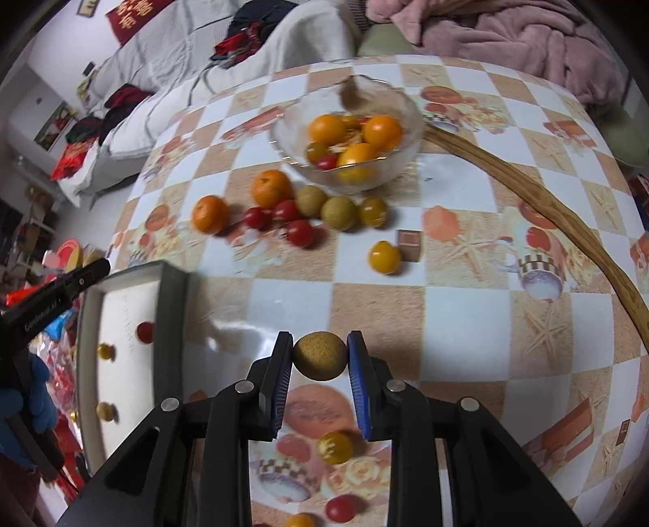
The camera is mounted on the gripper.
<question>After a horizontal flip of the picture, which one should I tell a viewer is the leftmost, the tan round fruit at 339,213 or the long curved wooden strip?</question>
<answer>The long curved wooden strip</answer>
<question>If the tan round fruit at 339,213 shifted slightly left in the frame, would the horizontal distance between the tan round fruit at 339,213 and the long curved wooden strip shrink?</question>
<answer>No</answer>
